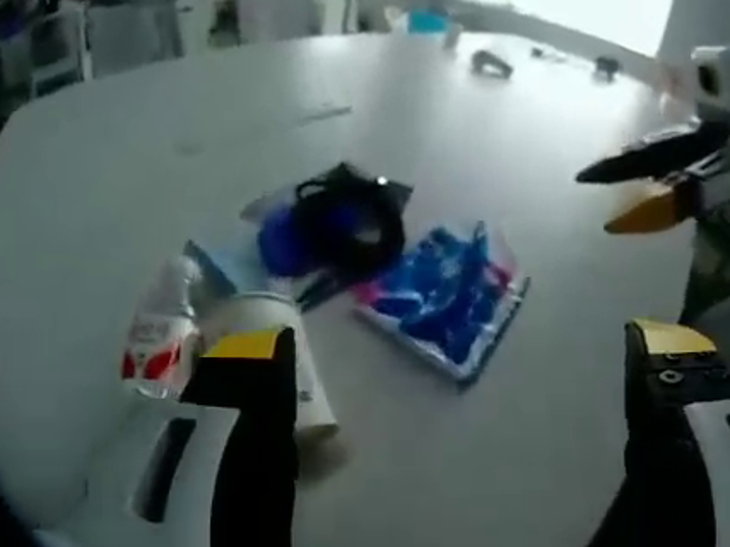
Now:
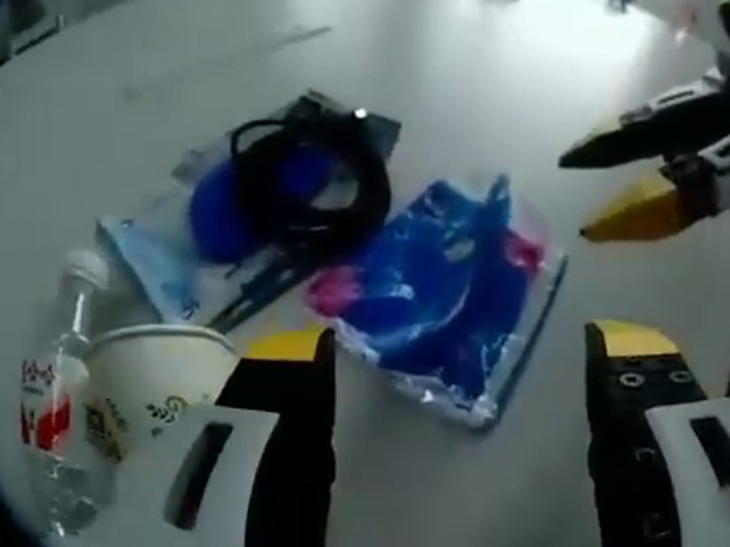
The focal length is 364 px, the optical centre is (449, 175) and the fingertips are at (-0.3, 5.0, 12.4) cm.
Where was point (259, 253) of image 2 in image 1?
[313, 270]
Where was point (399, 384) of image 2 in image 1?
[411, 344]
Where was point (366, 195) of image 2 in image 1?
[388, 236]
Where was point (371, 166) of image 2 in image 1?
[391, 217]
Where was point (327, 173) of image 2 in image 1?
[361, 219]
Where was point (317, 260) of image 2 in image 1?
[354, 277]
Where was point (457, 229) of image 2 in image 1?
[450, 259]
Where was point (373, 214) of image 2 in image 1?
[392, 249]
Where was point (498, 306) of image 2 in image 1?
[477, 308]
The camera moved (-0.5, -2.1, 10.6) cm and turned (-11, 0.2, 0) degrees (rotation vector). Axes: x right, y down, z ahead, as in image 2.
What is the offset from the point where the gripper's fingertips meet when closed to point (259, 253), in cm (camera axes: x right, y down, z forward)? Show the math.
Match in image 1: (313, 270)
Lens distortion: too large to triangulate
Depth ≈ 18.5 cm
Right of the camera ≈ -10.9 cm
Down from the camera ≈ 4.5 cm
From the fingertips = (right, down, depth) - fingertips = (-10.9, 4.5, 18.5) - (-0.3, 5.0, 12.4) = (-10.6, -0.5, 6.1) cm
If I closed now, would that point be between the fingertips? no
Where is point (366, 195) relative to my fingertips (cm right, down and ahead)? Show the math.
Match in image 1: (388, 236)
Lens distortion: small
Corrected for the turn = (388, 236) rotated by (11, -0.2, 0) degrees = (388, 166)
Parallax in y = 166 - 195 = -29 px
Pixels from centre = 166 - 175 = -9 px
Depth = (focal length * move down - pixels from centre * move ahead) / parallax = (364 * (-2.1) - (-9) * 10.6) / (-29) = (-764.4 - (-95.4)) / (-29) = -669 / (-29) = 23.1 cm
Right of the camera = (x - centre x) * depth / focal length = (366 - 449) * 23.1 / 364 = -5.3 cm
Down from the camera = (y - centre y) * depth / focal length = (195 - 175) * 23.1 / 364 = 1.3 cm
From the fingertips = (right, down, depth) - fingertips = (-5.3, 1.3, 23.1) - (-0.3, 5.0, 12.4) = (-5.0, -3.7, 10.7) cm
If I closed now, would that point be between the fingertips? no
